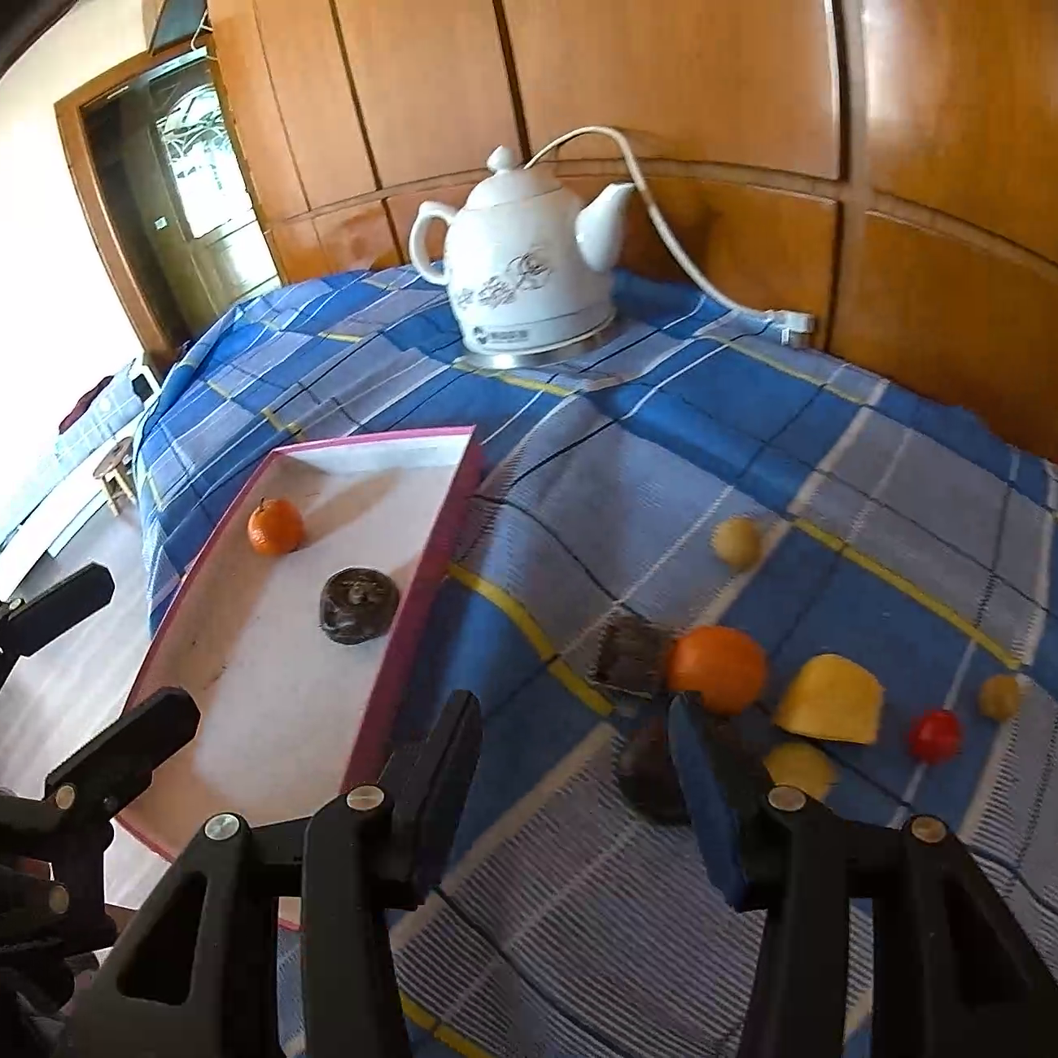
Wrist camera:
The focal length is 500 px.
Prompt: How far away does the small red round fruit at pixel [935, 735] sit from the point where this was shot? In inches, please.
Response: 7

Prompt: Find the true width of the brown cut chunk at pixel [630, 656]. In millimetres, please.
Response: 29

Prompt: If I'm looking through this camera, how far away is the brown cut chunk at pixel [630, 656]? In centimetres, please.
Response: 20

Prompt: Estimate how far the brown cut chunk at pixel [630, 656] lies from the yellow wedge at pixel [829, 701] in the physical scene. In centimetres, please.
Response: 9

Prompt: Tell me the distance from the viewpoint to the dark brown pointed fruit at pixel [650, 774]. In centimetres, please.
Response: 17

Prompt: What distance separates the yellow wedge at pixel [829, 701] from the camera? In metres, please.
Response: 0.18

